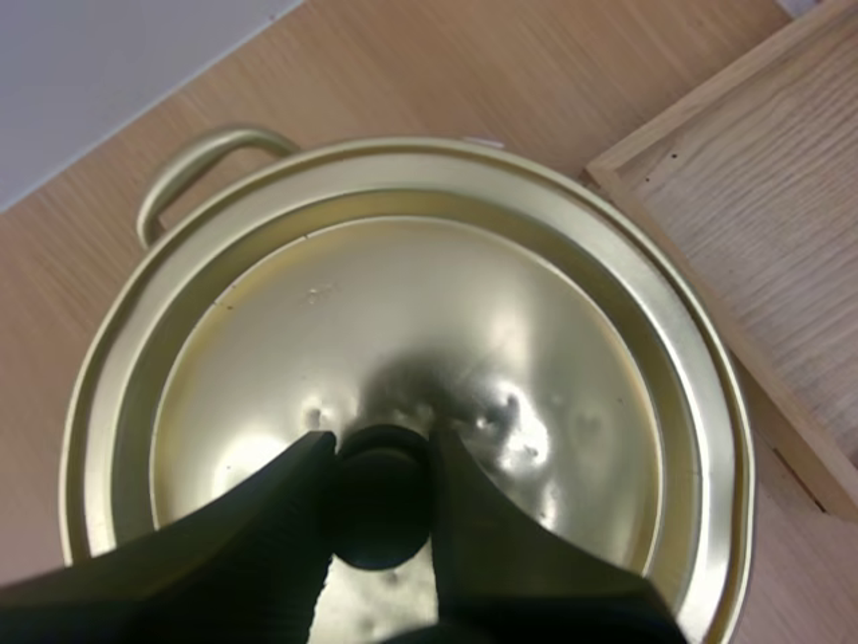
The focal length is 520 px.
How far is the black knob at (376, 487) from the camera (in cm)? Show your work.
Actual size ≈ 3.2 cm
Opposite edges: (376, 425), (376, 569)
Apparent size = 569 - 425 = 144 px
Depth = focal length × actual size / apparent size = 520 × 3.2 / 144 = 11.6 cm
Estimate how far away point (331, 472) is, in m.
0.112
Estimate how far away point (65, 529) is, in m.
0.132
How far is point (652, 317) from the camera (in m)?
0.129
